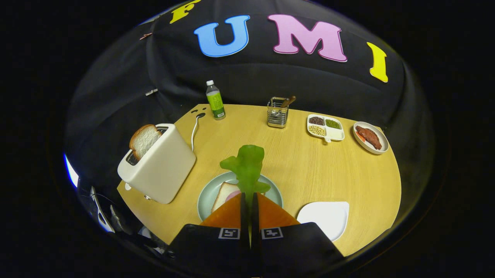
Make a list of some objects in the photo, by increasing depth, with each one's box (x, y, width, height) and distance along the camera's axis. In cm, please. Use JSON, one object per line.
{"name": "white plate", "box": [297, 202, 52, 40], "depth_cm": 20.6}
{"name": "white toaster", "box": [117, 124, 79, 80], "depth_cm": 23.9}
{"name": "light green plate", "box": [197, 171, 86, 50], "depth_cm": 28.1}
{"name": "bread slice", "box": [211, 182, 30, 31], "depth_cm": 28.8}
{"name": "white plate", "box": [307, 114, 38, 28], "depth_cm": 41.4}
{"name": "metal wire basket", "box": [267, 97, 21, 31], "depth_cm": 47.2}
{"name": "green bottle", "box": [206, 80, 20, 40], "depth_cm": 50.4}

